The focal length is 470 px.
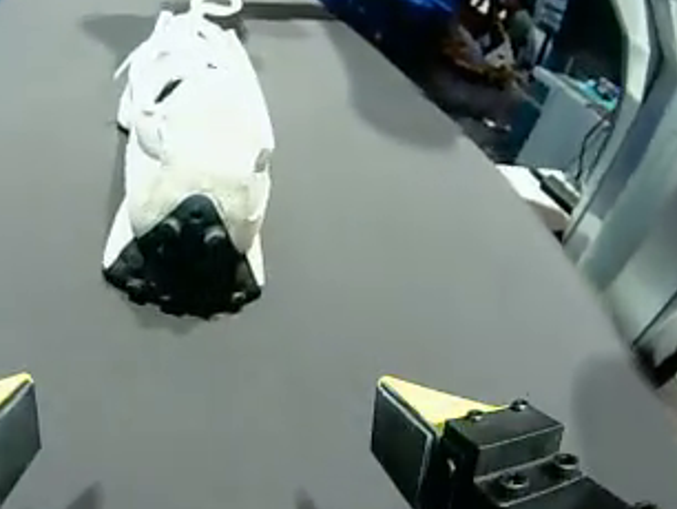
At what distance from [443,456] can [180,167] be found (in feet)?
0.529

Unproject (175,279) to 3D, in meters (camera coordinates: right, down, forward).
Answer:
(-0.079, 0.013, 0.220)

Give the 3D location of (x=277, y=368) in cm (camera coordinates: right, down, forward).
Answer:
(-3.0, 5.9, 23.8)

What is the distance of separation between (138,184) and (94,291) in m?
0.072

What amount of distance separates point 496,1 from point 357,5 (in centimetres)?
119.8

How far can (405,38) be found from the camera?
2956 millimetres

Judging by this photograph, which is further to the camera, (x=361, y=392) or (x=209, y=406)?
(x=361, y=392)

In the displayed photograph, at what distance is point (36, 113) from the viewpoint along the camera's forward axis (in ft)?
1.076

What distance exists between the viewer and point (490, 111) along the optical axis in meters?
3.038

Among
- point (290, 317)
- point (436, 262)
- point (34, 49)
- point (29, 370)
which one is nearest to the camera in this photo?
point (29, 370)

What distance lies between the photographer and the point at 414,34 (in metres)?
2.961

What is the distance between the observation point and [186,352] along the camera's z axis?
22.6cm

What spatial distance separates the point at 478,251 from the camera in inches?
14.82

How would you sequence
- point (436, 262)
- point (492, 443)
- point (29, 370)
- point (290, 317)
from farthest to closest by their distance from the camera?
point (436, 262), point (290, 317), point (29, 370), point (492, 443)

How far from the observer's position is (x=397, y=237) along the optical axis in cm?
35.3

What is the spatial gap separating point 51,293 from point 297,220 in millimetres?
173

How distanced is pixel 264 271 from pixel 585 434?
0.244 m

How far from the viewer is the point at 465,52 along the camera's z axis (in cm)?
323.9

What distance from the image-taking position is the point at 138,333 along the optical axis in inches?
8.79

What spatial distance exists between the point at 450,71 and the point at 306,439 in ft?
11.780

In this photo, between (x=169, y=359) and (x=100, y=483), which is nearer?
(x=100, y=483)

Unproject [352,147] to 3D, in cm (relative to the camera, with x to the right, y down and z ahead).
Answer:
(1.5, -10.0, 43.5)

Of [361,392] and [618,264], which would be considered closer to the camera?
[361,392]
